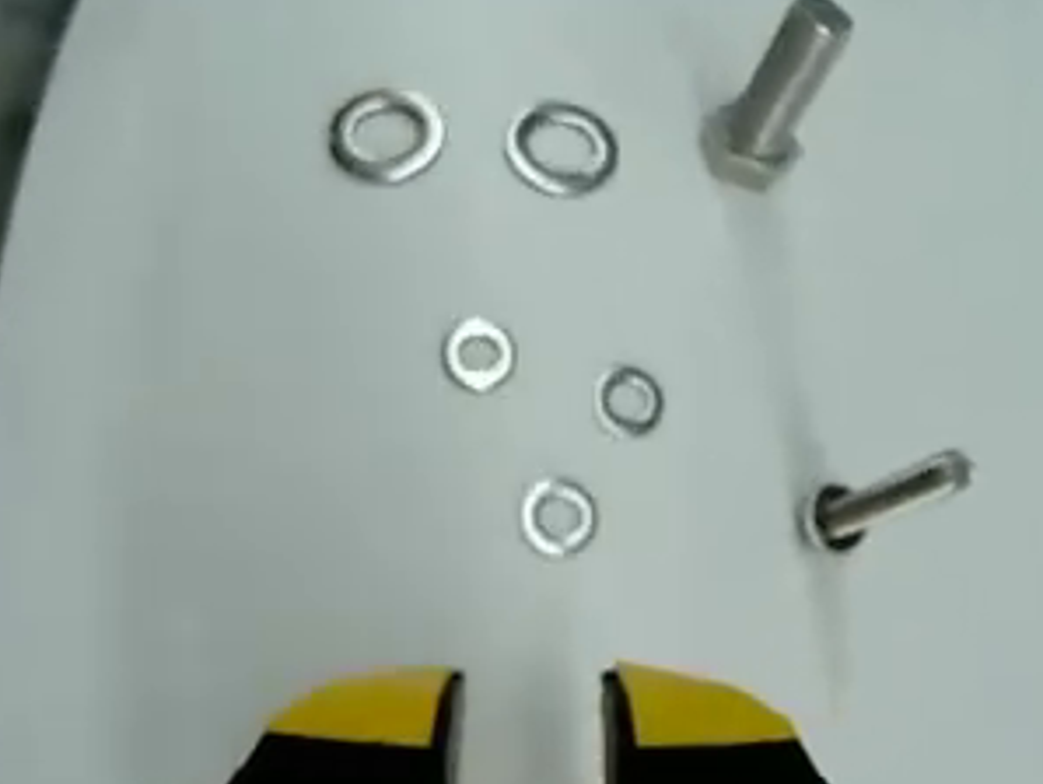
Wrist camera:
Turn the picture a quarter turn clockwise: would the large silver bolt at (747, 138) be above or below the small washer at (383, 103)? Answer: below
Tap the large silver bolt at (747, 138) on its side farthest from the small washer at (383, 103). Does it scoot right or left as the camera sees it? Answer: left
